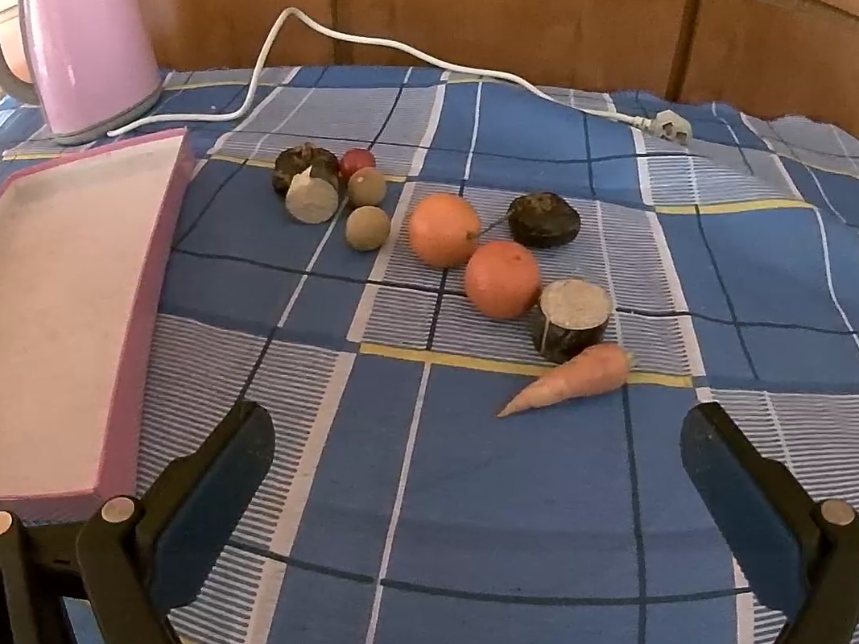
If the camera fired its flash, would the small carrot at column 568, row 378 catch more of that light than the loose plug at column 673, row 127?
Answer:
yes
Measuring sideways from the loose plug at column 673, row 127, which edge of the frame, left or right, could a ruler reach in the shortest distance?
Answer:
right
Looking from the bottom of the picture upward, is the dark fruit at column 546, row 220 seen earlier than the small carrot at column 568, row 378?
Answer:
no
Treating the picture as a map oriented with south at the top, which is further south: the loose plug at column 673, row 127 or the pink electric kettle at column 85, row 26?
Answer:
the pink electric kettle
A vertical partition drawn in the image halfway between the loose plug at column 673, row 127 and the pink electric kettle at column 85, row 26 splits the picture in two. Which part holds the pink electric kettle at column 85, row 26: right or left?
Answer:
left
